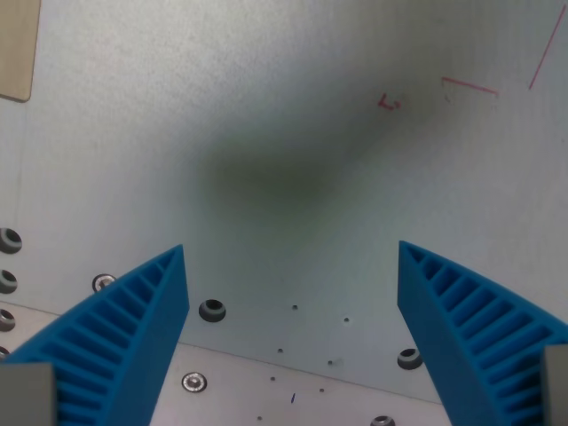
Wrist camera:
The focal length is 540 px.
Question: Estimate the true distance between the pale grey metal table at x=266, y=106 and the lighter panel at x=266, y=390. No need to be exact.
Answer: ~204 mm

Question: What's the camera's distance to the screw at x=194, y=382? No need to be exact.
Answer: ~388 mm

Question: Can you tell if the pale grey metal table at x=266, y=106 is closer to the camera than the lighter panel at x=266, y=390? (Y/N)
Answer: Y

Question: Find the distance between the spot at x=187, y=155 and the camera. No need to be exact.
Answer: ~321 mm

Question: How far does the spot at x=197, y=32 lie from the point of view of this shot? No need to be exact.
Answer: ~294 mm

